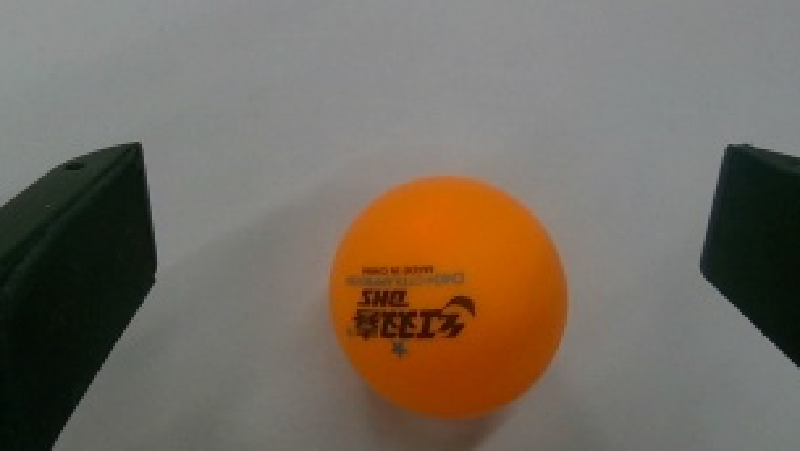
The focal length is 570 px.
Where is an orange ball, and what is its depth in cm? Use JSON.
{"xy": [447, 297], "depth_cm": 8.1}
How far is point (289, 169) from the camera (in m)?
0.130
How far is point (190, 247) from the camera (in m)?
0.119
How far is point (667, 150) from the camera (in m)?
0.143
